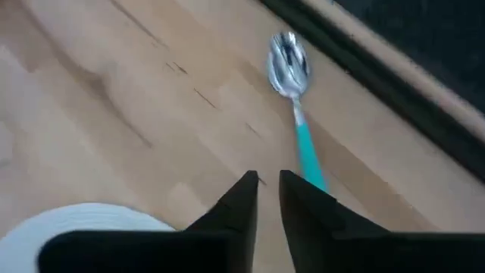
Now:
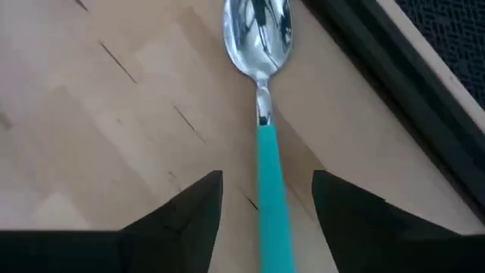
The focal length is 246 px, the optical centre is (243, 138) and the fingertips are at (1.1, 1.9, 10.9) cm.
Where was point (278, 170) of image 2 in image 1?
[313, 151]
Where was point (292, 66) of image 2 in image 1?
[313, 87]
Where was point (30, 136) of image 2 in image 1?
[162, 150]
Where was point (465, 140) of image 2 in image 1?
[438, 117]
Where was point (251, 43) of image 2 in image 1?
[286, 78]
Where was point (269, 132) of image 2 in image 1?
[304, 130]
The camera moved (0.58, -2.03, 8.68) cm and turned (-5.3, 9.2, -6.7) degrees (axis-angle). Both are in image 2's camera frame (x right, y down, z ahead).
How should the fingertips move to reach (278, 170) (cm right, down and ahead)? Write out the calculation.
Match in image 1: (313, 151)
Lens distortion: small
Without the rotation = (313, 151) rotated by (5.3, -9.2, 6.7) degrees = (271, 134)
Disparity in y = 134 - 170 = -36 px
Pixels from centre = 134 - 138 = -4 px
Depth = (focal length * move down - pixels from centre * move ahead) / disparity = (246 * (-2.03) - (-4) * 8.68) / (-36) = (-499.38 - (-34.72)) / (-36) = -464.66 / (-36) = 12.9 cm
Right of the camera = (x - centre x) * depth / focal length = (278 - 243) * 12.9 / 246 = 1.8 cm
Down from the camera = (y - centre y) * depth / focal length = (170 - 138) * 12.9 / 246 = 1.7 cm
Offset = (right, down, depth) - fingertips = (1.8, 1.7, 12.9) - (1.1, 1.9, 10.9) = (0.7, -0.2, 2.0) cm
Between the fingers? no
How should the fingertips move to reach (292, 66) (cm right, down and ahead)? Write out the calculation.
Match in image 1: (313, 87)
Lens distortion: small
Without the rotation = (313, 87) rotated by (5.3, -9.2, 6.7) degrees = (280, 71)
Disparity in x = 280 - 292 = -12 px
Pixels from centre = 280 - 243 = 37 px
Depth = (focal length * move right - pixels from centre * move ahead) / disparity = (246 * 0.58 - 37 * 8.68) / (-12) = (142.68 - 321.16) / (-12) = -178.48 / (-12) = 14.9 cm
Right of the camera = (x - centre x) * depth / focal length = (292 - 243) * 14.9 / 246 = 3.0 cm
Down from the camera = (y - centre y) * depth / focal length = (66 - 138) * 14.9 / 246 = -4.4 cm
Offset = (right, down, depth) - fingertips = (3.0, -4.4, 14.9) - (1.1, 1.9, 10.9) = (1.9, -6.3, 4.0) cm
Between the fingers? no
